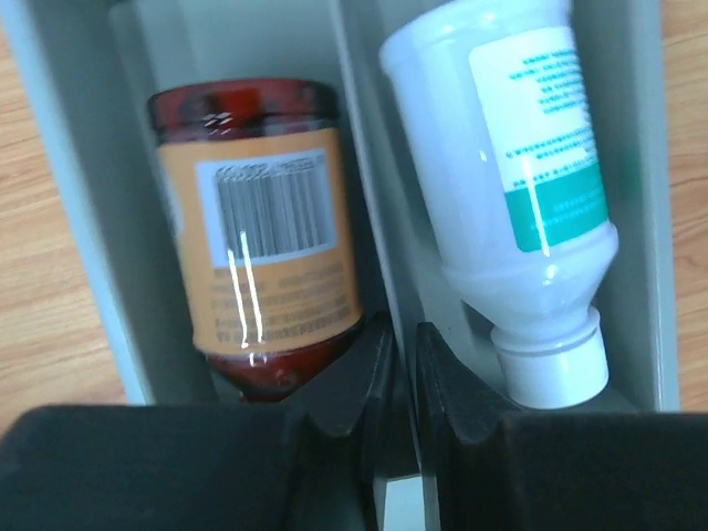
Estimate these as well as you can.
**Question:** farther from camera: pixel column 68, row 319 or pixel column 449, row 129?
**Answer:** My answer is pixel column 68, row 319.

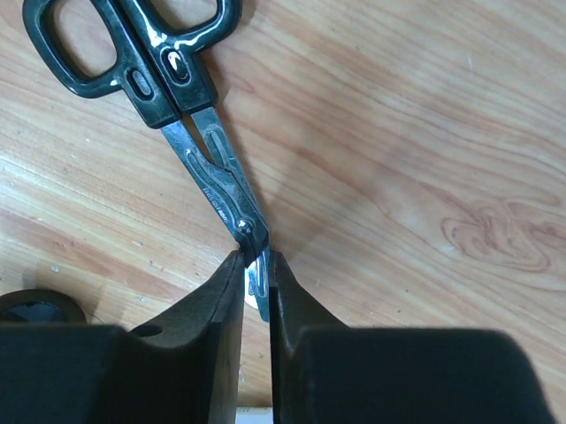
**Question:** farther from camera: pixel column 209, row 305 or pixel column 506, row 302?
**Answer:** My answer is pixel column 506, row 302.

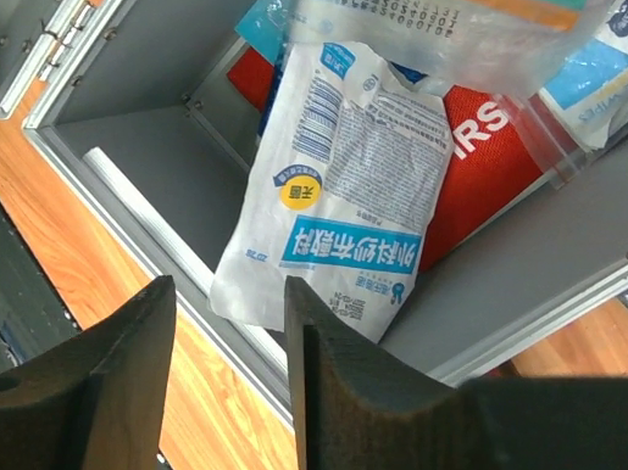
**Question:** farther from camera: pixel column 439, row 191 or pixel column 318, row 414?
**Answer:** My answer is pixel column 439, row 191.

